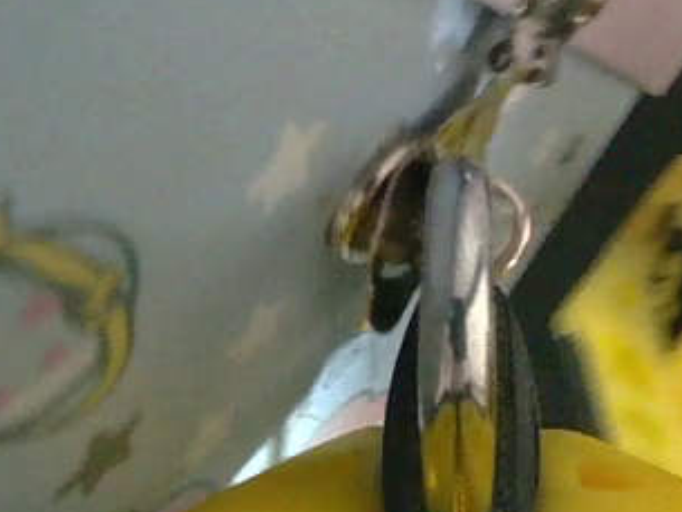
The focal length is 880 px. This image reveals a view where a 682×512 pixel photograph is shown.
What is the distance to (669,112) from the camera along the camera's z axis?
16.14 inches

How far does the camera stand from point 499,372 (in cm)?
7.4

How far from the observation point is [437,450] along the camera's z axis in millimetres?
69

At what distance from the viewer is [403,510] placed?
0.226 ft

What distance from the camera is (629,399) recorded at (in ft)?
0.387

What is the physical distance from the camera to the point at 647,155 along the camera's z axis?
1.371 ft

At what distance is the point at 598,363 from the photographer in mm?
119

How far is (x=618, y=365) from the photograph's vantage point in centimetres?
11.8
